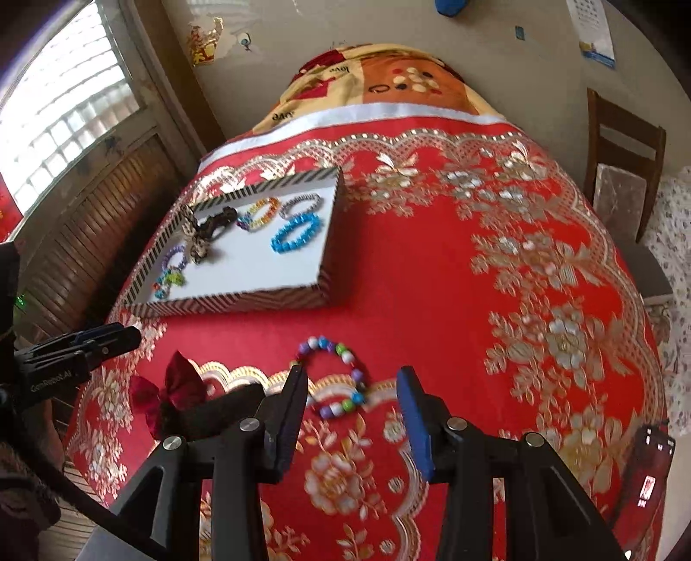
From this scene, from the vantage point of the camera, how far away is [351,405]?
0.195 metres

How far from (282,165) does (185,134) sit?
550 mm

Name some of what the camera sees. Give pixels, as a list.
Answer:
- bead bracelet [335,376]

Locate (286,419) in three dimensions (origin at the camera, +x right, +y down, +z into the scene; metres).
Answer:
(-0.021, 0.038, 0.082)

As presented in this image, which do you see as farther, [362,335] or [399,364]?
[362,335]

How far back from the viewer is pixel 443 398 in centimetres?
18.8

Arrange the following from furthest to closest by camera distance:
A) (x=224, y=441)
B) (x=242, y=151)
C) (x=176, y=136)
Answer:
1. (x=176, y=136)
2. (x=242, y=151)
3. (x=224, y=441)

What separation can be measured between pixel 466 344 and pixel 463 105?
512 mm

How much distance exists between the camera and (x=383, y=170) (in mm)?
384

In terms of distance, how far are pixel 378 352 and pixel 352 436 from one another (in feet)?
0.239

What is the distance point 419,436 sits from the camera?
0.251 feet

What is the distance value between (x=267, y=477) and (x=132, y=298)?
411 millimetres

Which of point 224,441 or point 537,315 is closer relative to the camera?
point 224,441

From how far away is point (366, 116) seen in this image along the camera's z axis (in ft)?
1.349

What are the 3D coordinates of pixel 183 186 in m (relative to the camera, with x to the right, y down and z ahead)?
(-0.533, -0.391, 0.682)

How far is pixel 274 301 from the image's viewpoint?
0.252 meters

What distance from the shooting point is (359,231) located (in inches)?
12.28

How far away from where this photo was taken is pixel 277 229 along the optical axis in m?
0.350
